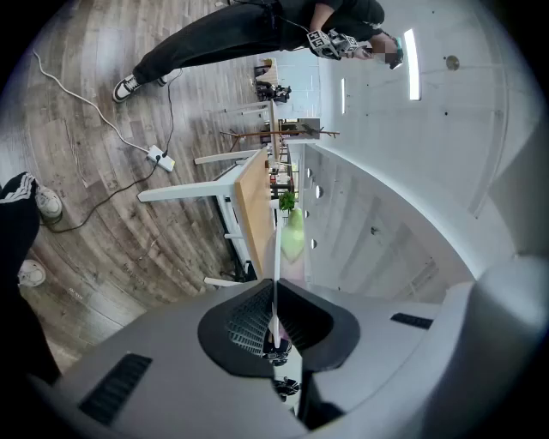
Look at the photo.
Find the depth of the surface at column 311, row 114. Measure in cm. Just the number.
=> 403.5
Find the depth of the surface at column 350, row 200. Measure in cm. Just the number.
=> 463.9
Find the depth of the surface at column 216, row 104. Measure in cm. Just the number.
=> 131.3
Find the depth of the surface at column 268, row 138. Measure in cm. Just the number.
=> 402.6
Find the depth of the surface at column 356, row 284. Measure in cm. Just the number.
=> 392.9
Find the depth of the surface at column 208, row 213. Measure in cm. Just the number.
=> 139.0
